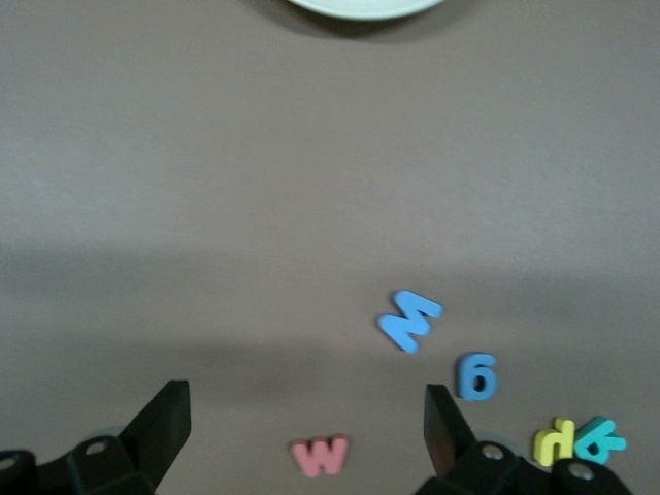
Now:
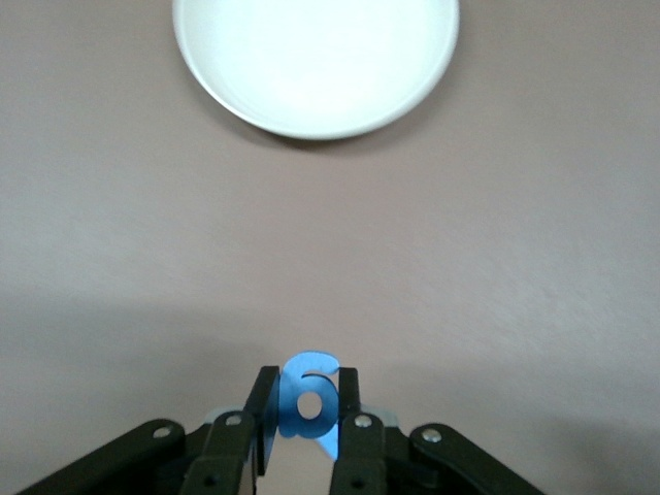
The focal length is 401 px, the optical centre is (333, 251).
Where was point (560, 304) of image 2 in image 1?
[610, 193]
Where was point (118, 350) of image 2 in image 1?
[180, 268]
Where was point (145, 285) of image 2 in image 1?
[199, 199]
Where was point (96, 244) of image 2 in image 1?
[138, 159]
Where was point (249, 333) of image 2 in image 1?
[313, 241]
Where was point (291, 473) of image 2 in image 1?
[366, 369]
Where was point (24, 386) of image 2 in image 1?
[88, 310]
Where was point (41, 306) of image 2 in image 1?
[90, 229]
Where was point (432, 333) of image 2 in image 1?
[492, 229]
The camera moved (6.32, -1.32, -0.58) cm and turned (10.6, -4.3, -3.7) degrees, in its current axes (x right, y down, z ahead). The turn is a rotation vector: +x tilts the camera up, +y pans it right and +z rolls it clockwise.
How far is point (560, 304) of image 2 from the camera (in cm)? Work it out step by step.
Match in image 1: (610, 193)
Lens distortion: small
Corrected for the turn = (610, 193) rotated by (-10.6, 4.3, 3.7) degrees = (656, 286)
Parallax in x = 656 − 560 = 96 px
Pixels from centre = 656 − 333 = 323 px
Depth = (focal length × move right − pixels from centre × move ahead) ÷ parallax = (401 × 6.32 − 323 × (-0.58)) ÷ 96 = (2534.32 − (-187.34)) ÷ 96 = 2721.66 ÷ 96 = 28.4 cm
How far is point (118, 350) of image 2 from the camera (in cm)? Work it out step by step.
Match in image 1: (180, 268)
Lens distortion: small
Corrected for the turn = (180, 268) rotated by (-10.6, 4.3, 3.7) degrees = (207, 333)
Parallax in x = 207 − 118 = 89 px
Pixels from centre = 207 − 333 = -126 px
Depth = (focal length × move right − pixels from centre × move ahead) ÷ parallax = (401 × 6.32 − (-126) × (-0.58)) ÷ 89 = (2534.32 − 73.08) ÷ 89 = 2461.24 ÷ 89 = 27.7 cm
